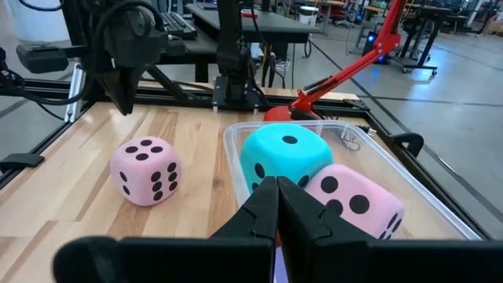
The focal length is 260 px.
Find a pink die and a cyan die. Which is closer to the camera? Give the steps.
Pink die: pixel (145, 164), depth ≈ 35.3 cm
Cyan die: pixel (285, 152), depth ≈ 26.2 cm
Comparison: 26.2 < 35.3
Closer: cyan die
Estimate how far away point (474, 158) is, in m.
2.22
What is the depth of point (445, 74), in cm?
427.2
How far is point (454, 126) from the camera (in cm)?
268.0
